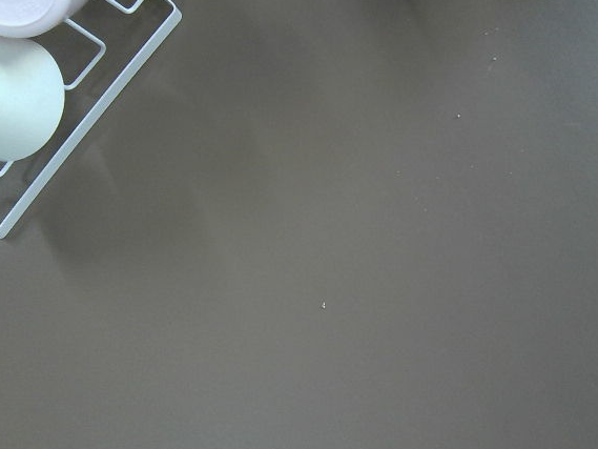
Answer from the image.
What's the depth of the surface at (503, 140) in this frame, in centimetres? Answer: 35.9
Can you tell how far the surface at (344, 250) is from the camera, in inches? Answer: 14.6
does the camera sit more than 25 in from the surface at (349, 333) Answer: Nope.
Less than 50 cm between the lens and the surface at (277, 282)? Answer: Yep.
